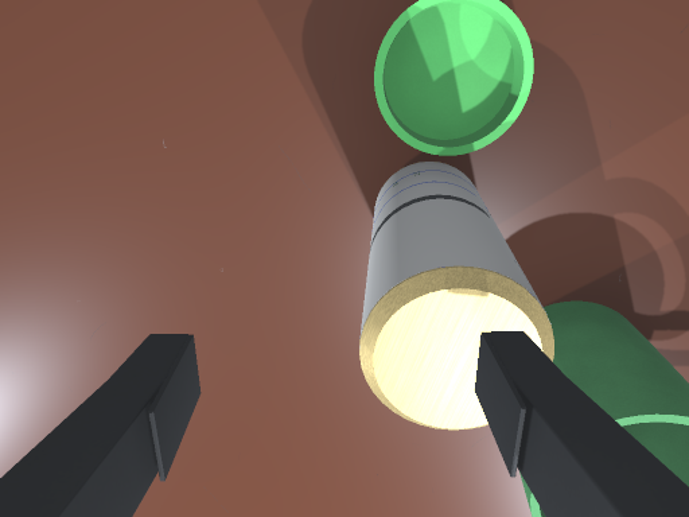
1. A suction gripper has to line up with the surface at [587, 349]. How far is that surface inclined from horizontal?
approx. 88 deg
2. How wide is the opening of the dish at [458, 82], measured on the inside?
approx. 58 mm
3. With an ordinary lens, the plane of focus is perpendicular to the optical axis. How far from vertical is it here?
approx. 66 deg
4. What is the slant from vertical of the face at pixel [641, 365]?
approx. 1 deg
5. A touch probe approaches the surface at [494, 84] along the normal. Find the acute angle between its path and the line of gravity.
approx. 0 deg
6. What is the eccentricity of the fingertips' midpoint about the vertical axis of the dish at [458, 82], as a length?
approx. 62 mm
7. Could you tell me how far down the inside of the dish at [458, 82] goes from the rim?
approx. 18 mm
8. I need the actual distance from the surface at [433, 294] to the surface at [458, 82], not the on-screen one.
approx. 136 mm
